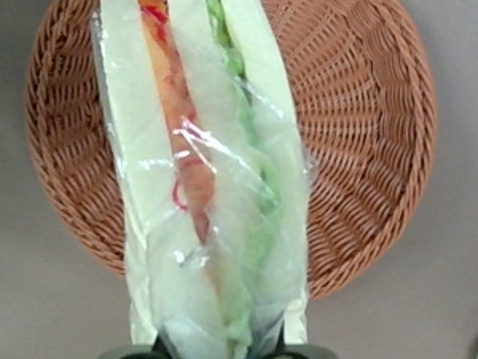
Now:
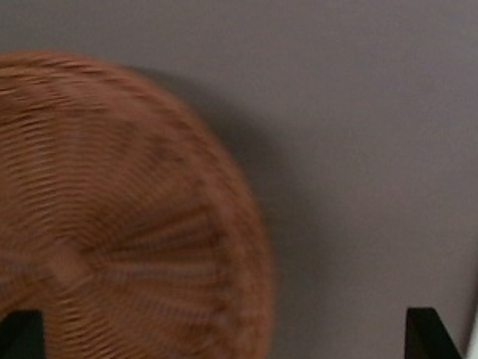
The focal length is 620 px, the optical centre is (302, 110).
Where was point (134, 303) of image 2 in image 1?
hidden
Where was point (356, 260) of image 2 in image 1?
[474, 194]
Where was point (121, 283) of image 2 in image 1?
hidden
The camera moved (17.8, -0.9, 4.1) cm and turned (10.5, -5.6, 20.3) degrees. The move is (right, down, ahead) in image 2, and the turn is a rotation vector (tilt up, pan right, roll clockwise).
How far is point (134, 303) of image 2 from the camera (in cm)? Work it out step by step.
Match in image 1: hidden, so can't triangulate
Depth by eye: about 42.6 cm
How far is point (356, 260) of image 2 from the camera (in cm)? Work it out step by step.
Match in image 1: (474, 194)
Lens distortion: small
Corrected for the turn = (474, 194) rotated by (-10.5, 5.6, -20.3) degrees = (588, 235)
Disparity in x = 588 - 356 = 232 px
Pixels from centre = 588 - 302 = 286 px
Depth = (focal length * move right - pixels from centre * move ahead) / disparity = (620 * 17.8 - 286 * 4.1) / 232 = (11036 - 1172.6) / 232 = 9863.4 / 232 = 42.5 cm
